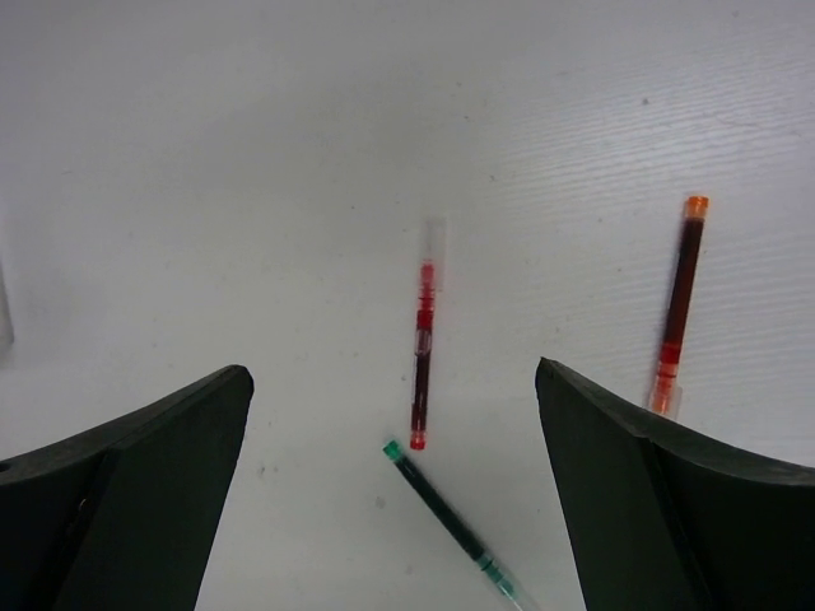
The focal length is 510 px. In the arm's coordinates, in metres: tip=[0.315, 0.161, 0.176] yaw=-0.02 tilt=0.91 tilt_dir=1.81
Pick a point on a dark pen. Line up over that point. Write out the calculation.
Dark pen: at (452, 522)
Spot straight below the gripper: (487, 340)
Offset right in the picture: about -0.022 m
Offset up in the picture: about -0.111 m
Picture right, in the arm's axes = (cos(yaw), sin(yaw)) = (cos(-0.02), sin(-0.02)) = (1.000, -0.020)
Picture up, in the arm's axes = (-sin(yaw), cos(yaw)) = (0.020, 1.000)
Move = offset right * picture right + offset up * picture up = -0.022 * (1.000, -0.020) + (-0.111) * (0.020, 1.000) = (-0.024, -0.111) m
Goal = tip + move = (0.315, 0.161) + (-0.024, -0.111) = (0.291, 0.050) m
Distance to move = sqrt((-0.024)^2 + (-0.111)^2) = 0.114 m
Lined up to begin with (within 0.02 m)? 0.114 >= 0.02, so no
